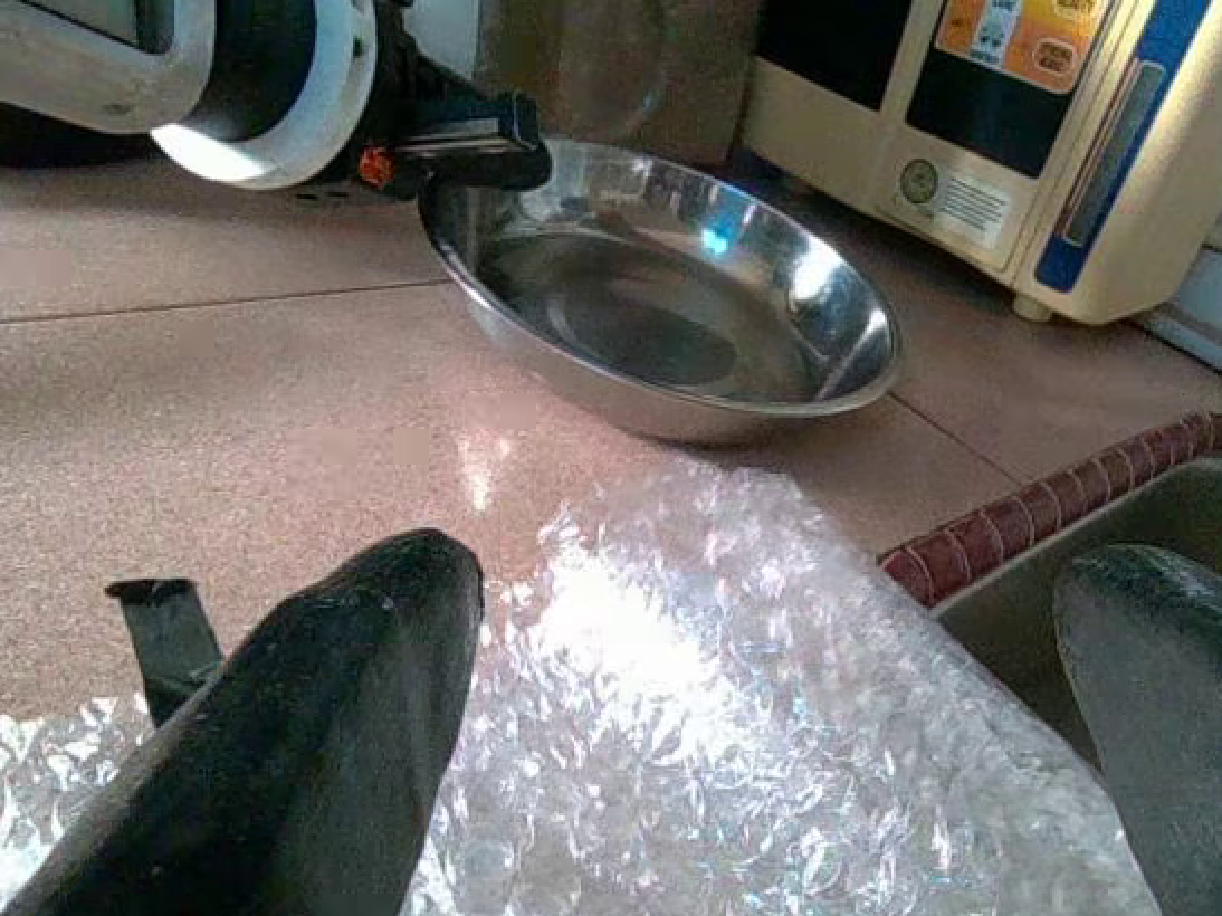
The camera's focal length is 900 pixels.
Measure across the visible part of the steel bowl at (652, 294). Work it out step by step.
Actual span: about 15.9 cm
Edges: (434, 185), (870, 403)
Span in the image = sqrt((870 - 434)^2 + (403 - 185)^2) = 487 px
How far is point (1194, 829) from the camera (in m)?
0.078
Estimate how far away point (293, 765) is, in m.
0.059
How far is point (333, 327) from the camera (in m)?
0.275
